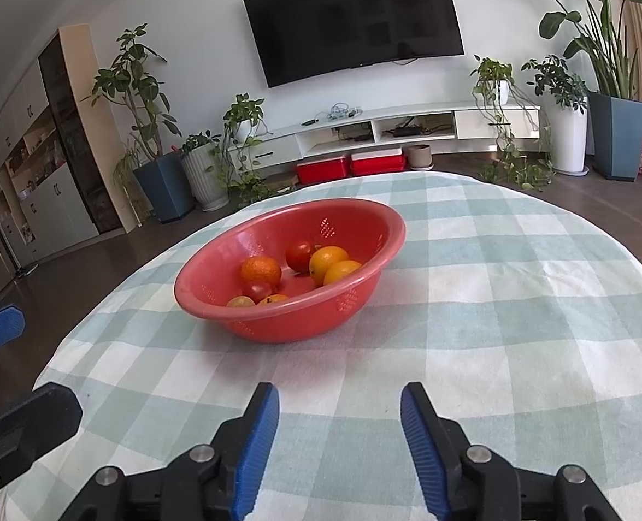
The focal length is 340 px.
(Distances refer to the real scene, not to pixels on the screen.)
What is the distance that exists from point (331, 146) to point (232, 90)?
2.915 feet

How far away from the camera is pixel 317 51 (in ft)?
6.318

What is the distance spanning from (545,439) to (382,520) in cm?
9.6

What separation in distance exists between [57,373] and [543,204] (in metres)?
0.640

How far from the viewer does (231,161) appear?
2.231 m

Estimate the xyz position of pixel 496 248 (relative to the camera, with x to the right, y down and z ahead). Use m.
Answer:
(0.171, -0.016, 0.296)

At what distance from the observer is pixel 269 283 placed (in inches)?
12.28

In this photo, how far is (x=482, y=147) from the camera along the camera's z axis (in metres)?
2.069

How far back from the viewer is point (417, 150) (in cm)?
200.8

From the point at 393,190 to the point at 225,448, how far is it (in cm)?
46.2

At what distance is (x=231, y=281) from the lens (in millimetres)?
323

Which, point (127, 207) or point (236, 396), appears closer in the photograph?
point (236, 396)

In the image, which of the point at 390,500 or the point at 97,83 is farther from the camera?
the point at 97,83

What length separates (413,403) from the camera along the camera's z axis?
99 mm

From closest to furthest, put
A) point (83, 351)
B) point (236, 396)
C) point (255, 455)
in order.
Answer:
point (255, 455)
point (236, 396)
point (83, 351)

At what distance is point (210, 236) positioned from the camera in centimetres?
51.2

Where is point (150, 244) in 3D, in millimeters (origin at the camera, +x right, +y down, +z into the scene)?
(-1275, -150, 2287)

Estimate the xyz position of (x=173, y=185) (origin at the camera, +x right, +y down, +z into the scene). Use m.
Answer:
(-1.161, -0.616, 2.432)

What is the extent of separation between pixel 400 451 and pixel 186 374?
0.182m

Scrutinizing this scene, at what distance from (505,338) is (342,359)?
114 mm

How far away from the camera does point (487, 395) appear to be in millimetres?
165

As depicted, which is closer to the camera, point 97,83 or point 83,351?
point 83,351

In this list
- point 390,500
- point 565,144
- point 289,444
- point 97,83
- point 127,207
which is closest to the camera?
point 390,500
